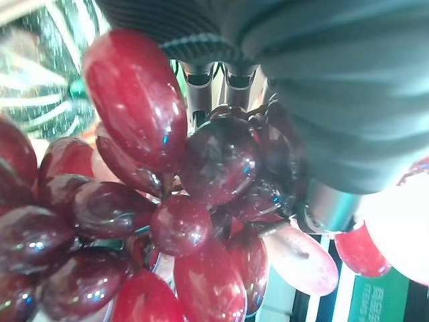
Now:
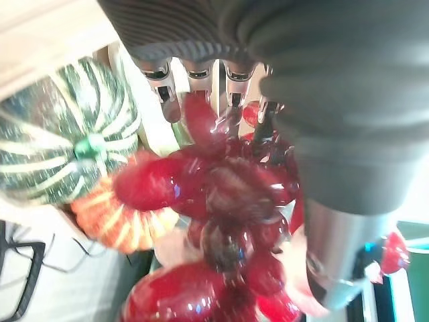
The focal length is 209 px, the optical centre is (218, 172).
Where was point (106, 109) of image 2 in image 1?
hidden
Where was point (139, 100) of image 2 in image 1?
hidden
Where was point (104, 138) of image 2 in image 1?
hidden
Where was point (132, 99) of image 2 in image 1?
hidden
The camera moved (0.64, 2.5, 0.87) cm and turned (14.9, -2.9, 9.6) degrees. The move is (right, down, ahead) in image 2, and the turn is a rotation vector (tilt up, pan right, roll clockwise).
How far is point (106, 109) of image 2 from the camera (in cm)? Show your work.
In image 1: hidden, so can't triangulate
Estimated depth: about 25.4 cm
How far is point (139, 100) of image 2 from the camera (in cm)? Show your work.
In image 1: hidden, so can't triangulate
Estimated depth: about 31.5 cm
